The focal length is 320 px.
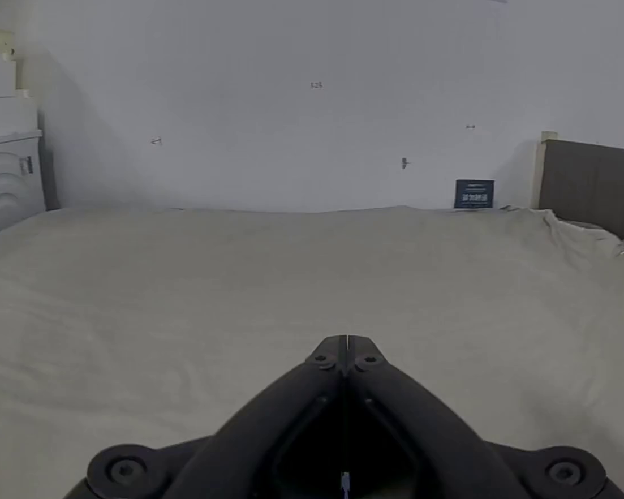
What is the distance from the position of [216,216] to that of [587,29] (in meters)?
1.816

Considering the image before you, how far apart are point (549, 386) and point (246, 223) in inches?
34.66

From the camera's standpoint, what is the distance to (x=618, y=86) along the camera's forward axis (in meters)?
0.917

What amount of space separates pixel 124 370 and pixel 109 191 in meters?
1.135

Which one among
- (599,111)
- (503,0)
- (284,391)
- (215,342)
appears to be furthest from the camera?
(599,111)

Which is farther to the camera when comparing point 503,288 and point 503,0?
point 503,0

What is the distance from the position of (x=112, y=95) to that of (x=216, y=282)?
104.8 cm

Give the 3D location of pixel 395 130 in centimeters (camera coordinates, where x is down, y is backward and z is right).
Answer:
(-43.8, -109.8, 30.5)

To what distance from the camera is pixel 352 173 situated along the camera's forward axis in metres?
1.164

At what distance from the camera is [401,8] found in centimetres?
91.7

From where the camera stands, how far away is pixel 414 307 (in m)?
0.539

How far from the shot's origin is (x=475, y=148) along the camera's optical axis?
110.4 cm

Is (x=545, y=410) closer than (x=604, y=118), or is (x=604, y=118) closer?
(x=545, y=410)

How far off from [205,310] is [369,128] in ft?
2.888

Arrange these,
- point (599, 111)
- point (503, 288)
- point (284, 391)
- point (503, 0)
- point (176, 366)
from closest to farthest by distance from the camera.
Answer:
point (284, 391)
point (176, 366)
point (503, 288)
point (503, 0)
point (599, 111)

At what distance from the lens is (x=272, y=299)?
0.578m

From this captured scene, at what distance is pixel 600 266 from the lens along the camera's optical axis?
569mm

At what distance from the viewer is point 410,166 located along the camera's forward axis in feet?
3.756

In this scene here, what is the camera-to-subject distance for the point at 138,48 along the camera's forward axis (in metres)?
1.005

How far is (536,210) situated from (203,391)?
1333mm

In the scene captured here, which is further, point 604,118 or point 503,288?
point 604,118

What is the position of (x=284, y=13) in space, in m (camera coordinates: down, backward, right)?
(-0.846, -0.949, -0.124)

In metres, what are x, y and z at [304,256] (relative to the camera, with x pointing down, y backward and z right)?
(0.016, -0.754, -0.019)
